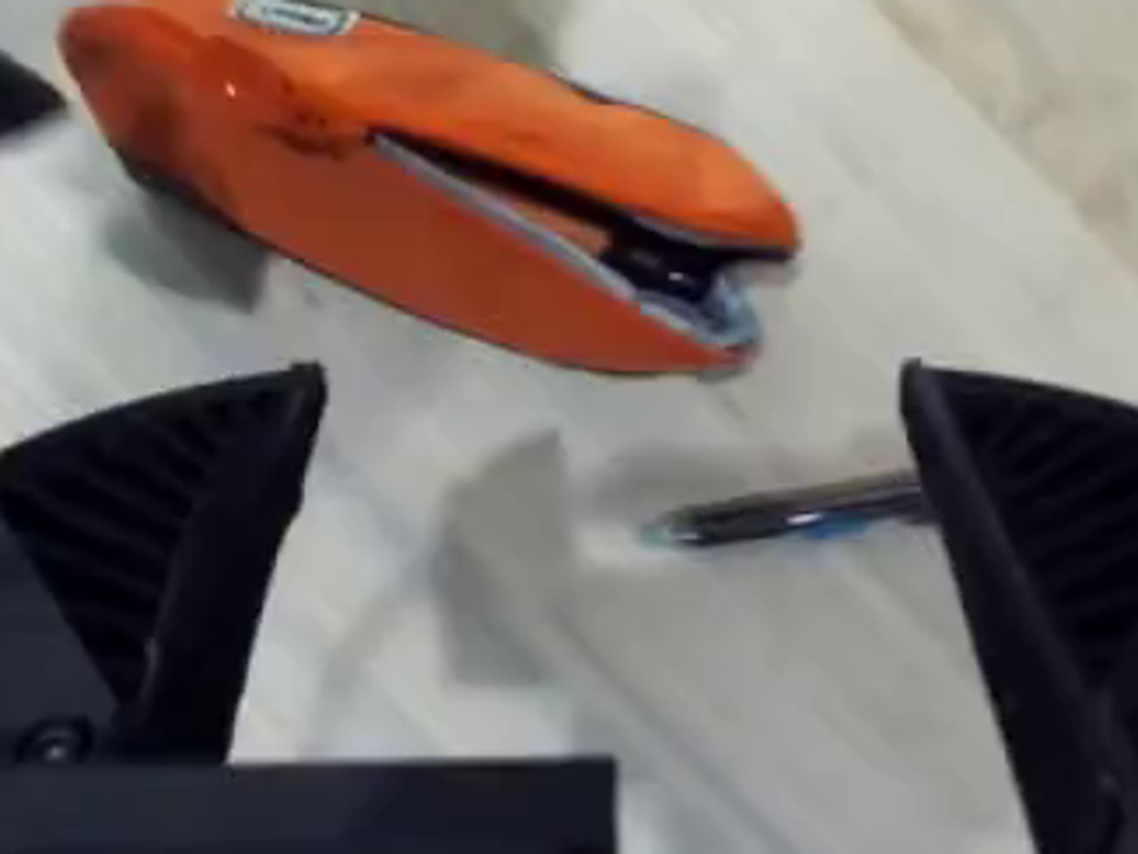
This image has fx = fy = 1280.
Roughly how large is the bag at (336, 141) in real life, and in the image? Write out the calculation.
Actual size ~ 22.0 cm
Edge pixels: (58, 41), (739, 288)
Apparent size = sqrt((739 - 58)**2 + (288 - 41)**2) = 724 px
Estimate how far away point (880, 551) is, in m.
0.436
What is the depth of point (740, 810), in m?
0.430
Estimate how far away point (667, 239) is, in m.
0.375
